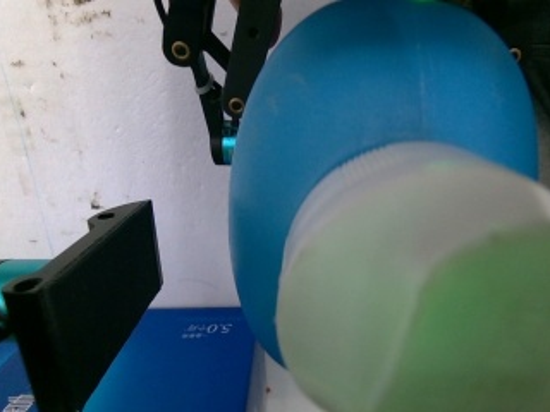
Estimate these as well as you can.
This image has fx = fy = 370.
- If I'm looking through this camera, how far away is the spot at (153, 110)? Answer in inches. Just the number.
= 10.1
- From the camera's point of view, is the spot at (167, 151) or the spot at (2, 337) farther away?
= spot at (167, 151)
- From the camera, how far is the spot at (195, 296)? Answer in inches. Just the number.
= 11.7
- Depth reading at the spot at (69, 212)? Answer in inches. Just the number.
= 11.1
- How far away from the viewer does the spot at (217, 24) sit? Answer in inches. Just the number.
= 9.4
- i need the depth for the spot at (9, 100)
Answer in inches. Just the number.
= 10.2
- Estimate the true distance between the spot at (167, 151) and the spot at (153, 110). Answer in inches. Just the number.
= 1.1
